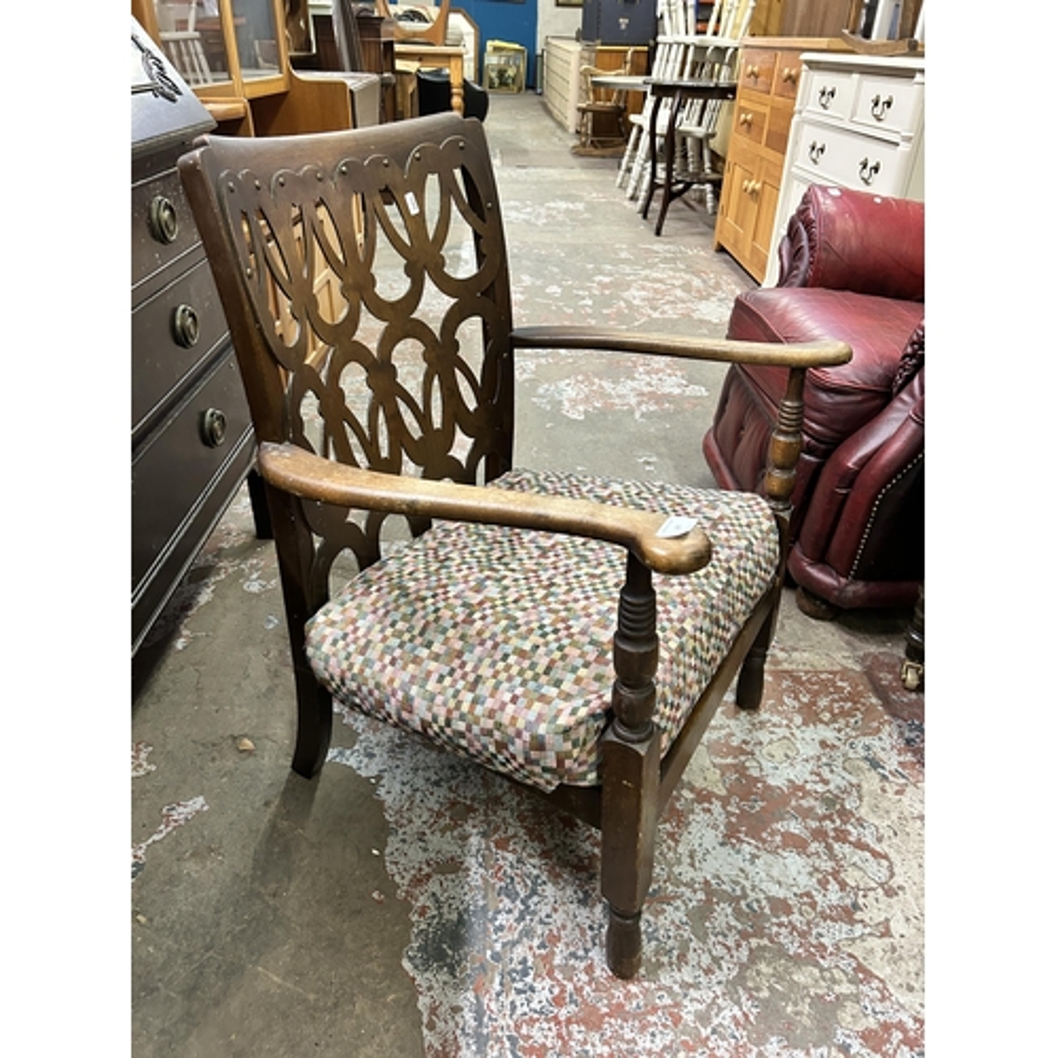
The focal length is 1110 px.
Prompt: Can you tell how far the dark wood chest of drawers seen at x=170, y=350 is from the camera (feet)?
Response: 5 ft

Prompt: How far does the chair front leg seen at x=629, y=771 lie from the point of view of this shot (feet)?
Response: 4 ft

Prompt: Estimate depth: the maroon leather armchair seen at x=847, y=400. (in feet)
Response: 6 ft

